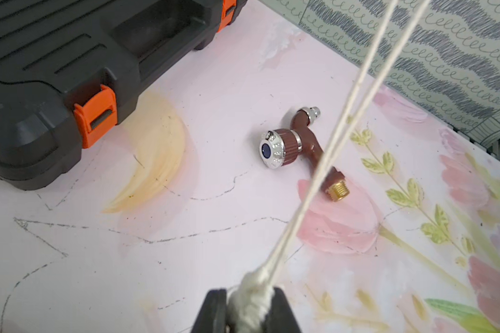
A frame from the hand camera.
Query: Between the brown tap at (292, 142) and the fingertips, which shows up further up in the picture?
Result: the brown tap at (292, 142)
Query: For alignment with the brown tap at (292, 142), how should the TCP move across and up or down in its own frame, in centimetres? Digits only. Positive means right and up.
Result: [5.1, -7.5]
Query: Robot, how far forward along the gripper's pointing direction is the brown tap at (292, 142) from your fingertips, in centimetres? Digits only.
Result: 22.9
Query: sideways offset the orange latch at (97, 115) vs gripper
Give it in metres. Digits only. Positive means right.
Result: -0.121
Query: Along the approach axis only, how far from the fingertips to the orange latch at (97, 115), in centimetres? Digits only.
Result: 17.7
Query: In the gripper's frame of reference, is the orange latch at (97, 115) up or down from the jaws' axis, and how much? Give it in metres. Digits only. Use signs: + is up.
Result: -0.022
